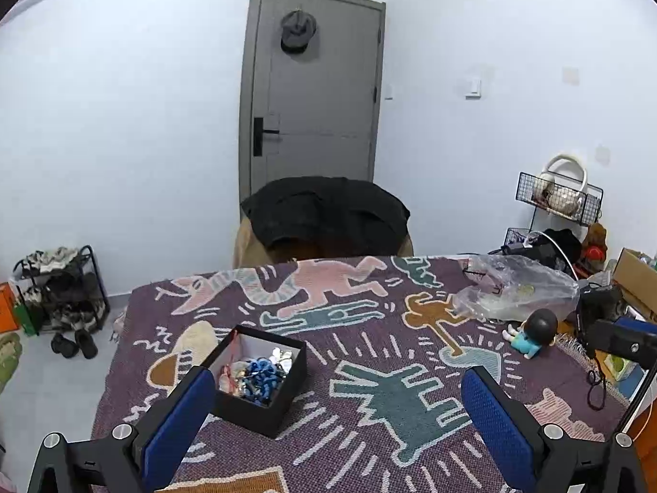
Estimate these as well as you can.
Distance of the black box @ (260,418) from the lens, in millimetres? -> 281
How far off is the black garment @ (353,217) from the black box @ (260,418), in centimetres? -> 64.3
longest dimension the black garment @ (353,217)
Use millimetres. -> 477
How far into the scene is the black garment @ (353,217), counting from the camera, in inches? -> 32.3
